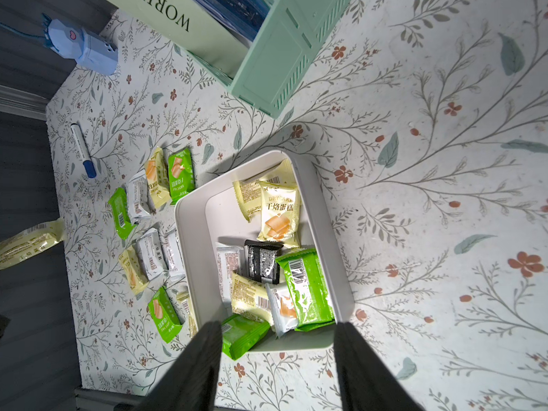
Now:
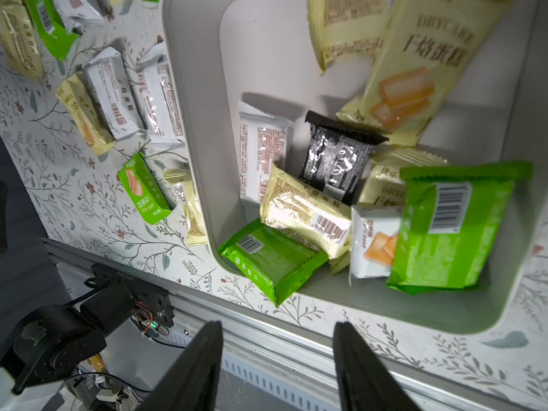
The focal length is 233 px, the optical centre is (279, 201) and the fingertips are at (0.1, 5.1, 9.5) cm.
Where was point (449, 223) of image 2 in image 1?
[302, 280]
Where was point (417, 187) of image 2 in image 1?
[282, 264]
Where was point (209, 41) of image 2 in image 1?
[199, 216]
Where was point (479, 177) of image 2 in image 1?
[304, 254]
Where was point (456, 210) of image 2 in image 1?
[301, 272]
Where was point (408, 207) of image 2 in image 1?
[283, 276]
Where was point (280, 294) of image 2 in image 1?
[235, 351]
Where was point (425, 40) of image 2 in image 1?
[274, 204]
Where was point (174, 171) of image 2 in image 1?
[182, 293]
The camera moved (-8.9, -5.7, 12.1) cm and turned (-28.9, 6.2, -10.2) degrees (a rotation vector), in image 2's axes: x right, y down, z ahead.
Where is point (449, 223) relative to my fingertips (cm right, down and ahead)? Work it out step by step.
Match in image 1: (302, 280)
Lens distortion: small
Without the rotation = (302, 280) rotated by (28.9, -6.2, 10.2) degrees = (273, 160)
Parallax in x = 273 − 449 = -176 px
Pixels from centre = 273 − 279 = -6 px
Depth = (focal length × move right − pixels from centre × move ahead) ÷ parallax = (233 × (-8.9) − (-6) × 12.1) ÷ (-176) = (-2073.7 − (-72.6)) ÷ (-176) = -2001.1 ÷ (-176) = 11.4 cm
Right of the camera = (x − centre x) × depth ÷ focal length = (449 − 279) × 11.4 ÷ 233 = 8.3 cm
Down from the camera = (y − centre y) × depth ÷ focal length = (223 − 201) × 11.4 ÷ 233 = 1.1 cm
From the fingertips = (right, down, depth) − fingertips = (8.3, 1.1, 11.4) − (0.1, 5.1, 9.5) = (8.2, -4.0, 1.9) cm
Would closing now pinch that exact spot? no
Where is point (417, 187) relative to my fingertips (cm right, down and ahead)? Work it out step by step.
Match in image 1: (282, 264)
Lens distortion: small
Without the rotation = (282, 264) rotated by (28.9, -6.2, 10.2) degrees = (256, 142)
Parallax in x = 256 − 417 = -161 px
Pixels from centre = 256 − 279 = -23 px
Depth = (focal length × move right − pixels from centre × move ahead) ÷ parallax = (233 × (-8.9) − (-23) × 12.1) ÷ (-161) = (-2073.7 − (-278.3)) ÷ (-161) = -1795.4 ÷ (-161) = 11.2 cm
Right of the camera = (x − centre x) × depth ÷ focal length = (417 − 279) × 11.2 ÷ 233 = 6.6 cm
Down from the camera = (y − centre y) × depth ÷ focal length = (187 − 201) × 11.2 ÷ 233 = -0.7 cm
From the fingertips = (right, down, depth) − fingertips = (6.6, -0.7, 11.2) − (0.1, 5.1, 9.5) = (6.5, -5.8, 1.7) cm
Would closing now pinch that exact spot? no
